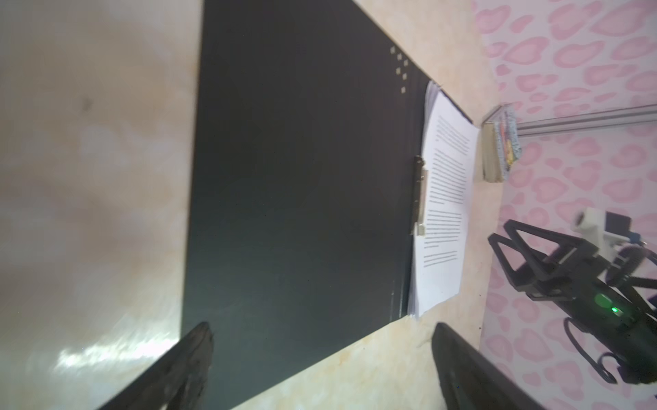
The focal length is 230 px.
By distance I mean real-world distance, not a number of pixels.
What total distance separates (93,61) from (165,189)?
5.8 cm

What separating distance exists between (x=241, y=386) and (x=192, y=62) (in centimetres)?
19.4

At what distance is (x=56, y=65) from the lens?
9.4cm

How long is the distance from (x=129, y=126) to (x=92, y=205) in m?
0.04

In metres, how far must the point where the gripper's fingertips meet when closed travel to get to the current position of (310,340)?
0.12

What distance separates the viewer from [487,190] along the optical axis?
0.57m

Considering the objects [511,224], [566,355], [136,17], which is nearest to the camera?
[136,17]

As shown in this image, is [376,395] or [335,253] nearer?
[335,253]

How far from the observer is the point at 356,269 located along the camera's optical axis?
235 mm

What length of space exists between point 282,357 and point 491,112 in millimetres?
664

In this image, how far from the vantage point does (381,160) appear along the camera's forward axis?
252mm

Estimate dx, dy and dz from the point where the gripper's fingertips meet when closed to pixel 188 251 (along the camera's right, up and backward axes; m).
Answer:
(-0.074, 0.026, -0.036)

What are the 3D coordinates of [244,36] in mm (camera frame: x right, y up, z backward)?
(-47, 99, -143)

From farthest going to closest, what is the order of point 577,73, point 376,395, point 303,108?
1. point 577,73
2. point 376,395
3. point 303,108

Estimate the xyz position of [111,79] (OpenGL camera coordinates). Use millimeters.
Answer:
(-96, 54, -105)

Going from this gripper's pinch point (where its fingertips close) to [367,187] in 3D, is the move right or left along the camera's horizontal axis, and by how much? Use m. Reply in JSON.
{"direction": "right", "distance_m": 0.049}

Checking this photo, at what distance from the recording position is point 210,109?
0.13m

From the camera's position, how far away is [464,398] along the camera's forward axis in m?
0.08

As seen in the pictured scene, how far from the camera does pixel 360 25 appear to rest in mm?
214

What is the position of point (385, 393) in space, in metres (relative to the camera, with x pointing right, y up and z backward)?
(0.084, -0.227, -0.297)

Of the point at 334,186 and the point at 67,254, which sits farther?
the point at 334,186

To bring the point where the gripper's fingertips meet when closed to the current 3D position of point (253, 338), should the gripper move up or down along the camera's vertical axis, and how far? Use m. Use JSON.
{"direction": "down", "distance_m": 0.037}

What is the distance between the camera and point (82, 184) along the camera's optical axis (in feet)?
0.33

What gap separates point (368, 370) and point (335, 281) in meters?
0.13

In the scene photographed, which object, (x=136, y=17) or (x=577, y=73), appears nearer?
(x=136, y=17)

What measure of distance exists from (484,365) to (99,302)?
6.19 inches

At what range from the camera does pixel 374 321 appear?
0.866 ft
